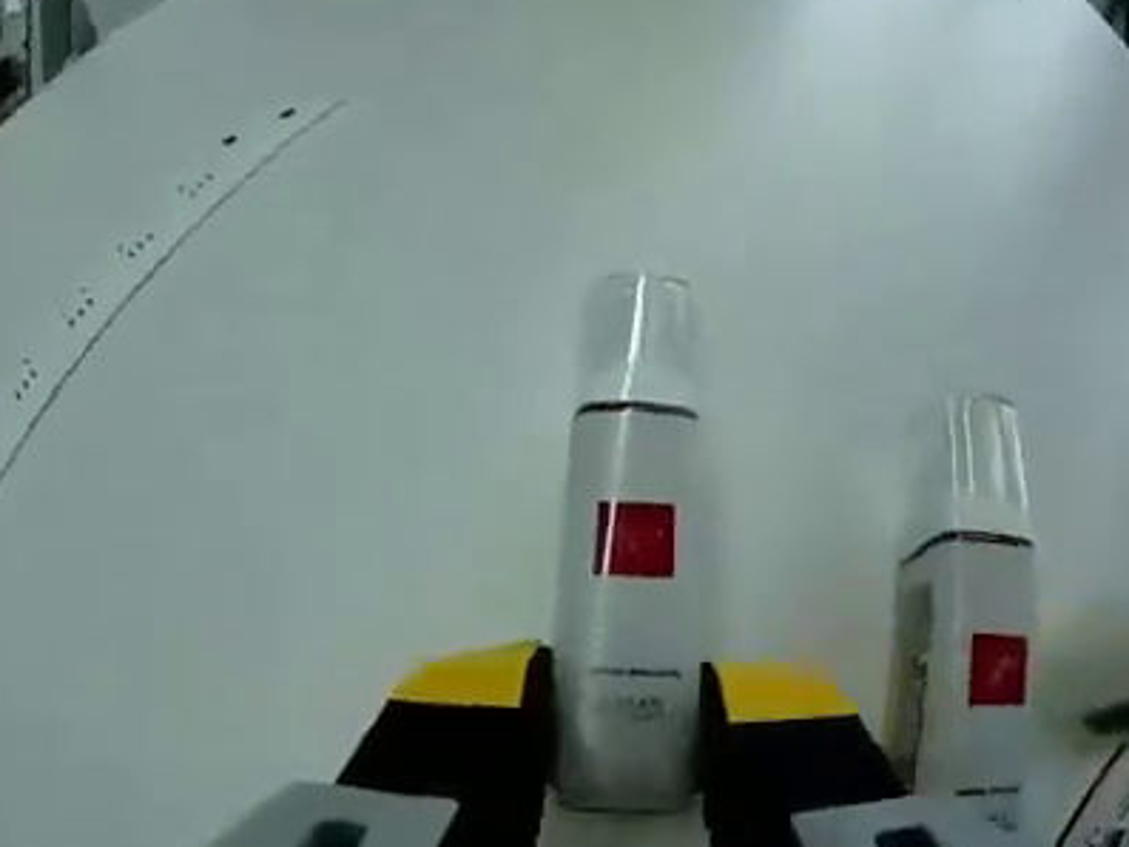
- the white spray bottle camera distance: 11 centimetres
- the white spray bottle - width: 3 centimetres
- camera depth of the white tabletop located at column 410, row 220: 21 centimetres
